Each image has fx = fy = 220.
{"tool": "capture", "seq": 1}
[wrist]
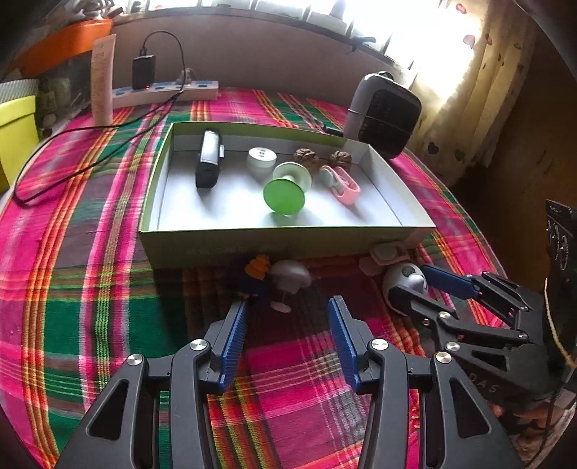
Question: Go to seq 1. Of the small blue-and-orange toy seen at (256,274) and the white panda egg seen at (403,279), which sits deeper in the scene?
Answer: Farther: the white panda egg

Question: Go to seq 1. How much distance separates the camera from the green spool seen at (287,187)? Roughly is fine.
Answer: Roughly 167 mm from the viewpoint.

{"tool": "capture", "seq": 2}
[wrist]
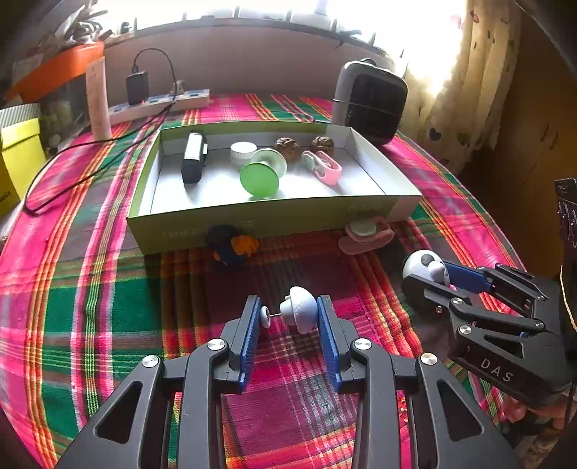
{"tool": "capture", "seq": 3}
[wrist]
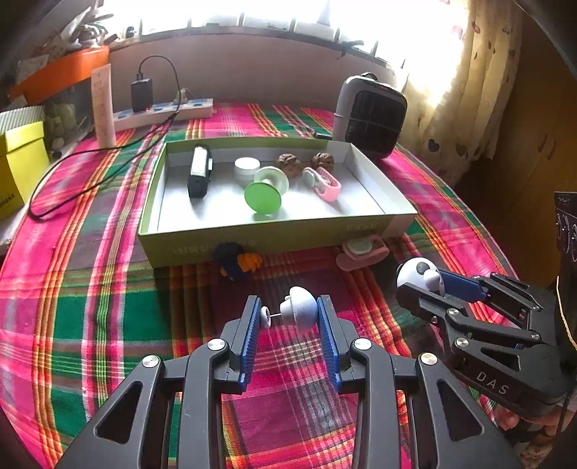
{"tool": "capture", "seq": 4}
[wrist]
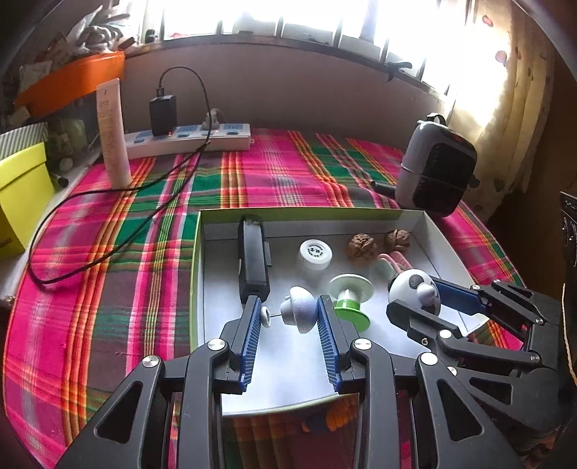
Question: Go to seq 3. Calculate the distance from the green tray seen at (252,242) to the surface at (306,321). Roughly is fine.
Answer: roughly 73 mm

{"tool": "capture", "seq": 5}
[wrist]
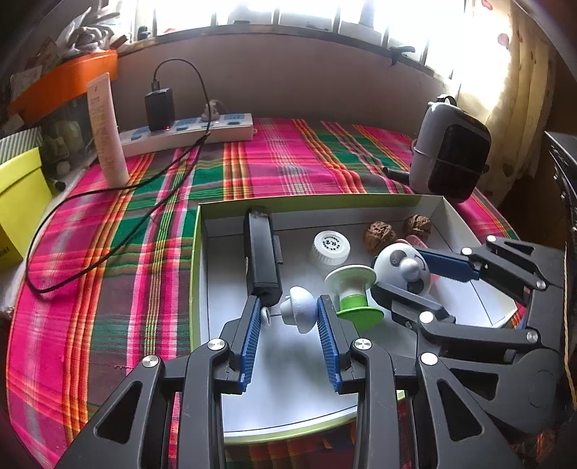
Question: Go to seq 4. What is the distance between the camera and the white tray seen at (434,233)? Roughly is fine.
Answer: Roughly 208 mm.

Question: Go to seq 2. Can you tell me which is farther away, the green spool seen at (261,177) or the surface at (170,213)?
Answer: The farther one is the green spool seen at (261,177).

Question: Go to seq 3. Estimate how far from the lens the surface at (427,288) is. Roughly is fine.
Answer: Close to 137 mm.

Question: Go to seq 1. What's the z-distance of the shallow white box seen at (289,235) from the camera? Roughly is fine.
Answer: Its depth is about 130 mm.

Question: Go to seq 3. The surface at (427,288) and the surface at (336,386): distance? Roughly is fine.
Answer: 113 mm or so.

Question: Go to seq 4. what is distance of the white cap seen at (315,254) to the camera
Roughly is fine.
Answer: That's 173 mm.

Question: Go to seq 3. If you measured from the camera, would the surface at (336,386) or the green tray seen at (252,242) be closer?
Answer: I'd say the surface at (336,386).

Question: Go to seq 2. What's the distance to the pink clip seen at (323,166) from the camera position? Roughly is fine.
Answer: Around 208 mm.

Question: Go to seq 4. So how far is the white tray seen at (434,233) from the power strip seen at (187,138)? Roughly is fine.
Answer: roughly 362 mm

